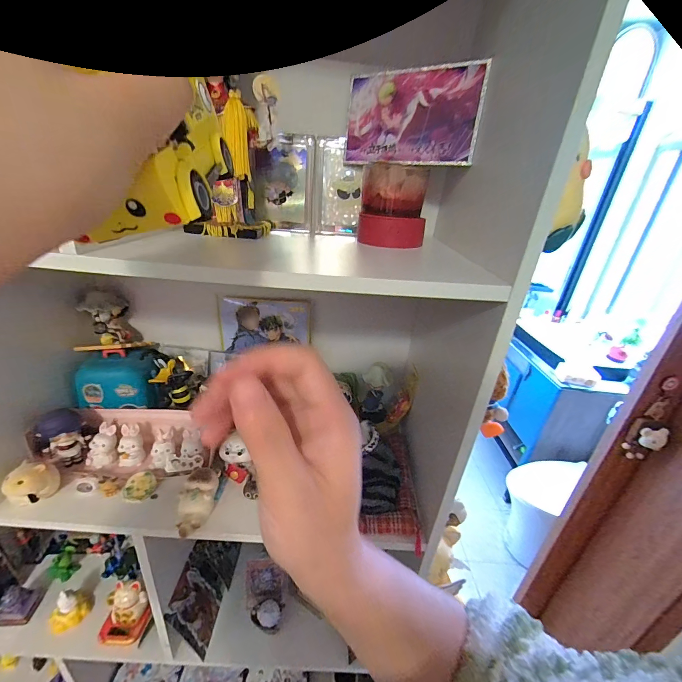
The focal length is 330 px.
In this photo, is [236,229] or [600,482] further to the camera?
[600,482]

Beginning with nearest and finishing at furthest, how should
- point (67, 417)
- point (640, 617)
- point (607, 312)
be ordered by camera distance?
point (67, 417) < point (640, 617) < point (607, 312)

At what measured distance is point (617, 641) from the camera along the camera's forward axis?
1.31 metres

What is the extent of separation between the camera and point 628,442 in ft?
3.44

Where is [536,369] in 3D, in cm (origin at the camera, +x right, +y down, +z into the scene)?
(118.5, 17.4, 201.1)

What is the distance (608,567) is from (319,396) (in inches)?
69.98

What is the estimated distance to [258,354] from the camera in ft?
0.49

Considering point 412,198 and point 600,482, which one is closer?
point 412,198

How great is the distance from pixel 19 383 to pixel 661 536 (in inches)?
73.44

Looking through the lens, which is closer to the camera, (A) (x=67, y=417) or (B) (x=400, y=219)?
(B) (x=400, y=219)

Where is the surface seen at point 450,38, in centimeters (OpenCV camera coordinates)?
(12.8, -35.4, 38.7)

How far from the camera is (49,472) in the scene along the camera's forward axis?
14.76 inches

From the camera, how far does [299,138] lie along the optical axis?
40.3 cm

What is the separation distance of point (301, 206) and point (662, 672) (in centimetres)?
48.7

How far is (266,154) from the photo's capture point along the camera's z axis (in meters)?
0.41

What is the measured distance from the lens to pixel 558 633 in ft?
4.42

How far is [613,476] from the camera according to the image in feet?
3.71

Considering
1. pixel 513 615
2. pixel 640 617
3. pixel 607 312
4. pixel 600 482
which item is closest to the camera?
pixel 513 615

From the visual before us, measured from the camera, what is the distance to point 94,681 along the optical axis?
62.1cm

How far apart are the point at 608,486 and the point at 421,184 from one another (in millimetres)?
1350

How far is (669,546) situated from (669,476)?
1.217 feet

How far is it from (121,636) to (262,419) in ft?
2.10

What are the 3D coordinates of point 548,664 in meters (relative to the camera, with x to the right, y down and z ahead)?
(0.134, 0.209, 0.214)
